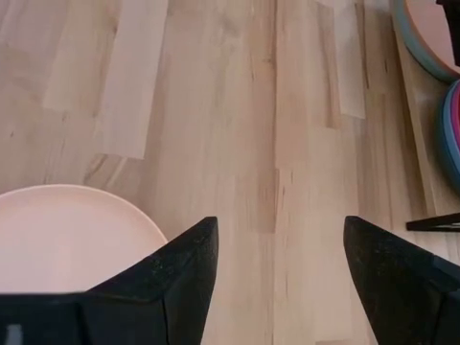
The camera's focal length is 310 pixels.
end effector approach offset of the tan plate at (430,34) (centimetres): 35.8
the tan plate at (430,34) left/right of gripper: right
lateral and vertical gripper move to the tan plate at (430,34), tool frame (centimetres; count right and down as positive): 22.4, -8.6
